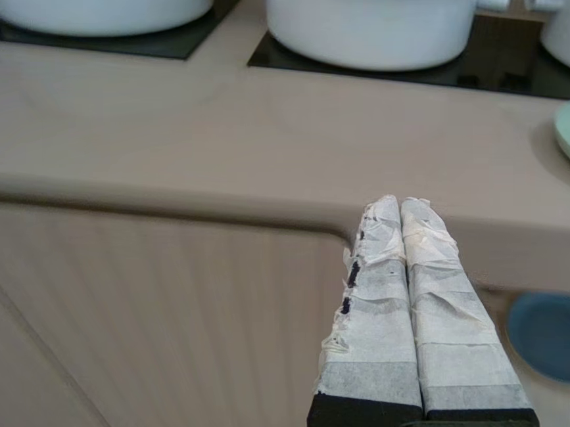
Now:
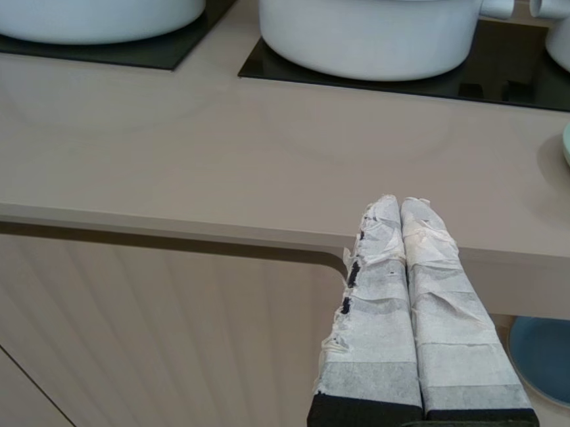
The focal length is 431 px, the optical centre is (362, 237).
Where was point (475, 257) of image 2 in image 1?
[470, 227]
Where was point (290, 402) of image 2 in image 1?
[297, 376]
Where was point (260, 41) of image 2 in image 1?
[267, 33]
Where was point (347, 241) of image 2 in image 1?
[352, 213]
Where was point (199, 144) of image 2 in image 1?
[212, 127]
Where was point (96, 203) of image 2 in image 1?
[119, 179]
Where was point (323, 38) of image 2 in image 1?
[327, 29]
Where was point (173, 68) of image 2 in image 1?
[185, 58]
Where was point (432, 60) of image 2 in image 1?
[431, 51]
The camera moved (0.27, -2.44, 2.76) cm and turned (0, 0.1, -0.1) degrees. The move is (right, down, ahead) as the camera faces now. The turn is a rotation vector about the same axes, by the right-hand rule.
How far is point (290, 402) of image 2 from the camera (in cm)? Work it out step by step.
Match in image 1: (297, 376)
Lens distortion: small
Without the rotation = (297, 376) rotated by (0, -0.1, 0.1) degrees = (296, 376)
Shift in y = 376 - 402 = -26 px
Pixels from centre = 376 - 237 = 139 px
Depth = (focal length * move down - pixels from centre * move ahead) / shift = (431 * (-2.44) - 139 * 2.76) / (-26) = (-1051.64 - 383.64) / (-26) = -1435.28 / (-26) = 55.2 cm
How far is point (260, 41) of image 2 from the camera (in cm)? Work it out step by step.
Match in image 1: (267, 33)
Lens distortion: small
Without the rotation = (267, 33) rotated by (0, -0.1, 0.1) degrees = (267, 33)
Shift in y = 33 - 41 = -8 px, too small to triangulate
Estimated depth ≈ 62.5 cm
